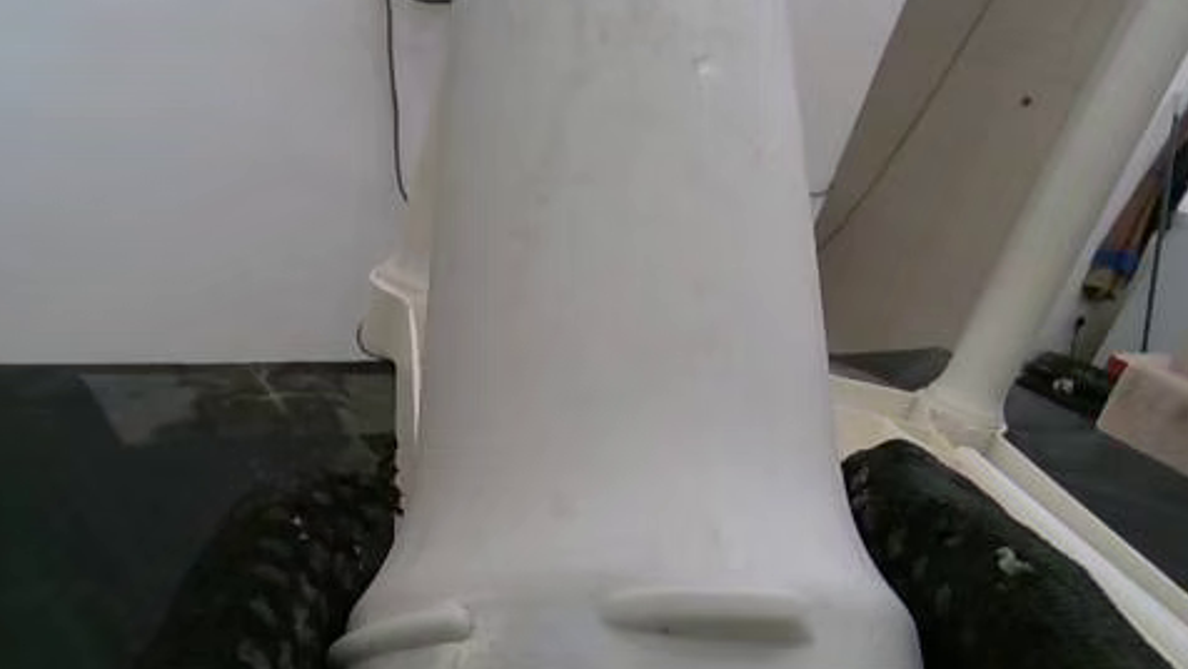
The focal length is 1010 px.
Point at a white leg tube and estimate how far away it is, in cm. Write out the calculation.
Location: (1116, 106)
Edge pixels: (1071, 118), (1131, 148)
Span in the image = sqrt((1131 - 1071)^2 + (148 - 118)^2) = 67 px
Real span: about 3.3 cm
Distance = focal length * real span / span in the image = 1010 * 3.3 / 67 = 49.7 cm
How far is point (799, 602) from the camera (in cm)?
6.5
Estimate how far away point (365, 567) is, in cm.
8.1
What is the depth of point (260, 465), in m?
0.422
